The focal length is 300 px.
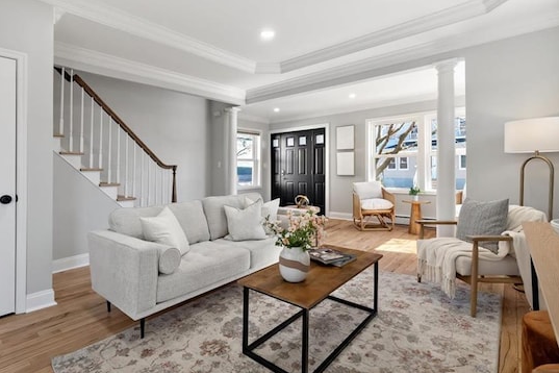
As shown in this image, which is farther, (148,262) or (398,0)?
(398,0)

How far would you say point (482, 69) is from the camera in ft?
10.8

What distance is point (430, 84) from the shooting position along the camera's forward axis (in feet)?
16.6

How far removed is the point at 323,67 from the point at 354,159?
9.76ft

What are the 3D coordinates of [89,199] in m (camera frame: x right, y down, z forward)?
(-2.36, 0.16, 3.65)

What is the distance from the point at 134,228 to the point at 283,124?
5859mm

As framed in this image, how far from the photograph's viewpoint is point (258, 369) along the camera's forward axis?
174cm

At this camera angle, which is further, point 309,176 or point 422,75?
point 309,176

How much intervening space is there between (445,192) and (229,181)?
12.0 ft

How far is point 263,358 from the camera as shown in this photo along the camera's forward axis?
1820 millimetres

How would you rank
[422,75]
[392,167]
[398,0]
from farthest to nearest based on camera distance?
[392,167] > [422,75] > [398,0]

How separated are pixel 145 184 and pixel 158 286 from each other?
2.98 meters

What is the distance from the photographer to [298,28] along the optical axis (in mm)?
3247

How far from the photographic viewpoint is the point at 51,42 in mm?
2455

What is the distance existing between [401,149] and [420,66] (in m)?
2.87

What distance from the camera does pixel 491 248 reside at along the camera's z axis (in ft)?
8.66

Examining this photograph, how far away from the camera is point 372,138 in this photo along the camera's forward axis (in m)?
6.59

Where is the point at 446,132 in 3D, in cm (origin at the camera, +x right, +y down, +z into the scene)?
(187, -61, 351)

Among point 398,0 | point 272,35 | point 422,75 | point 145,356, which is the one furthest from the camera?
point 422,75

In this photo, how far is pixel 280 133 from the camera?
7.90m

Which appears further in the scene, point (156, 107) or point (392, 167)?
point (392, 167)

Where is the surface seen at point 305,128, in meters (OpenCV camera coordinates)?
(0.62, -1.43, 7.45)

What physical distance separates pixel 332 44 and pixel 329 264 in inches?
107
